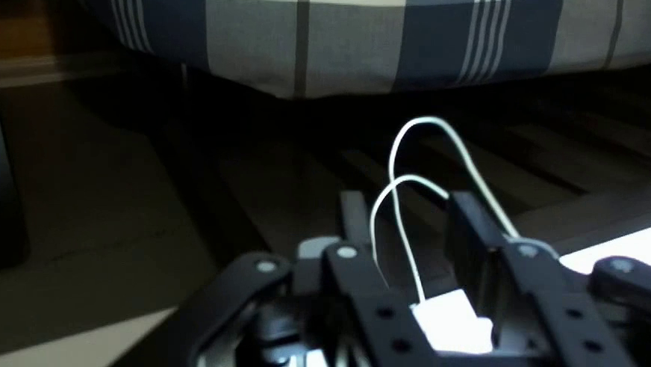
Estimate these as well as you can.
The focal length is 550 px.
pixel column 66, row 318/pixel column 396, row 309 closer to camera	pixel column 396, row 309
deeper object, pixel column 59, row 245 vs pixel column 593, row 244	pixel column 59, row 245
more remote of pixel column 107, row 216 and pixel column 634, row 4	pixel column 634, row 4
